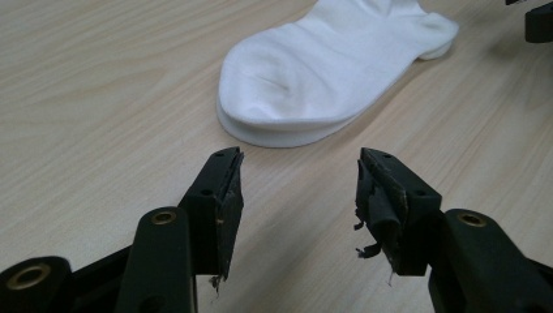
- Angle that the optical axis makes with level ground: 59 degrees
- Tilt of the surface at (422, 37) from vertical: 87 degrees
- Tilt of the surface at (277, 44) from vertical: 72 degrees
